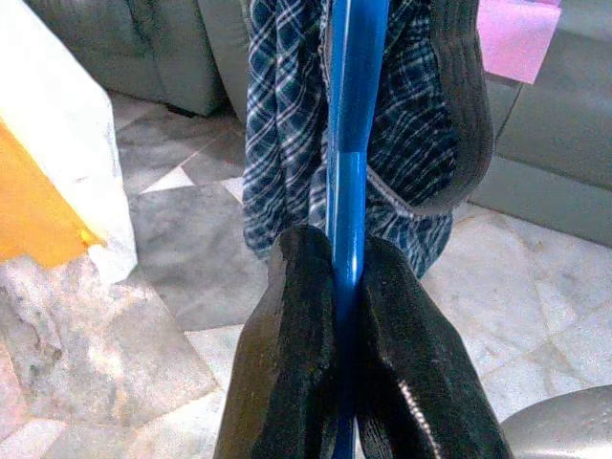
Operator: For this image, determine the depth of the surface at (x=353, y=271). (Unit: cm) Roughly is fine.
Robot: Depth: 7 cm.
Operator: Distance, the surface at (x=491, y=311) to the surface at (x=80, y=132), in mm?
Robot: 882 mm
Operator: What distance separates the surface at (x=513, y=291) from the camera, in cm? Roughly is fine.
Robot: Around 88 cm.
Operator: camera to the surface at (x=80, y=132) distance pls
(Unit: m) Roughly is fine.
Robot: It's 0.66 m away.
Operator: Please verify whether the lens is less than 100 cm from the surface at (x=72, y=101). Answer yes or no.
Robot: yes
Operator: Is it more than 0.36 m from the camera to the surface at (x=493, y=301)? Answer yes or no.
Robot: yes
